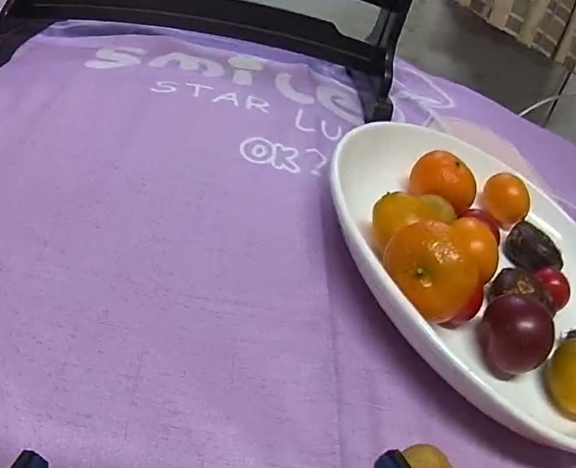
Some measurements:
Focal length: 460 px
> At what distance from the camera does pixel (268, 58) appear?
42.9 centimeters.
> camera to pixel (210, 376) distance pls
16.4 centimeters.
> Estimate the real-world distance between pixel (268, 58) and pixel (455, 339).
32.5 centimeters.
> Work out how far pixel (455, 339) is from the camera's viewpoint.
21.5 centimeters.
